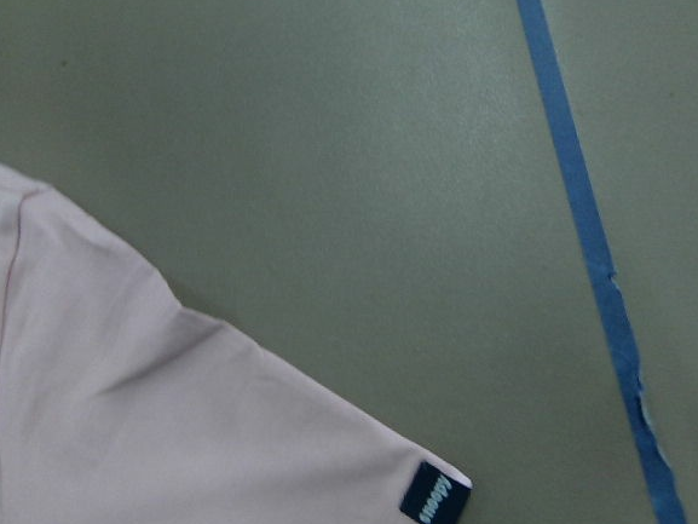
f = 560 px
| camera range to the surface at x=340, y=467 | 21.1 cm. |
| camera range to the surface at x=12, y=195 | 25.3 cm. |
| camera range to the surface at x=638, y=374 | 20.4 cm. |
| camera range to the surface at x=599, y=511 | 19.5 cm. |
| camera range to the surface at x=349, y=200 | 23.5 cm. |
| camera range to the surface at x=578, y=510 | 19.6 cm. |
